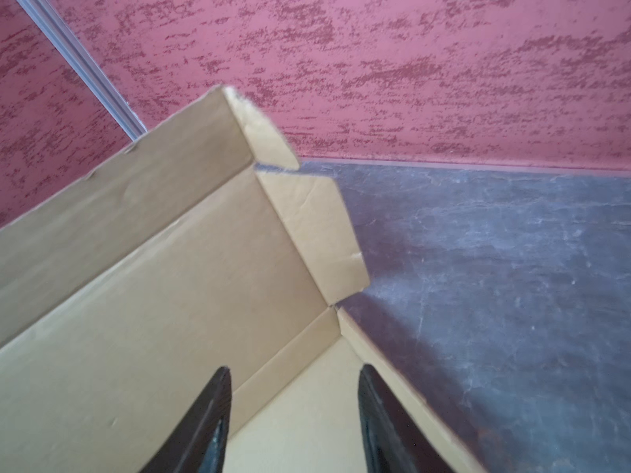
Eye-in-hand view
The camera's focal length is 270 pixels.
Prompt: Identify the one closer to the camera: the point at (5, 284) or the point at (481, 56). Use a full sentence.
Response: Looking at the point at (5, 284) and the point at (481, 56), what sits nearer the lens is the point at (5, 284).

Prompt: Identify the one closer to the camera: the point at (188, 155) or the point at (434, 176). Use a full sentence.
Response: Looking at the point at (188, 155) and the point at (434, 176), what sits nearer the lens is the point at (188, 155).

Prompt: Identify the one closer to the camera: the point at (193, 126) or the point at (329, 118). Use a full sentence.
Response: Looking at the point at (193, 126) and the point at (329, 118), what sits nearer the lens is the point at (193, 126).

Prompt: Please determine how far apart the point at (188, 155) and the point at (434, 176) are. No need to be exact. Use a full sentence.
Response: The vector from the point at (188, 155) to the point at (434, 176) has a length of 357 millimetres.

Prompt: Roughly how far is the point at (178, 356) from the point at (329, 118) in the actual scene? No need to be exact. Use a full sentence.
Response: distance from the point at (178, 356) to the point at (329, 118) is roughly 390 millimetres

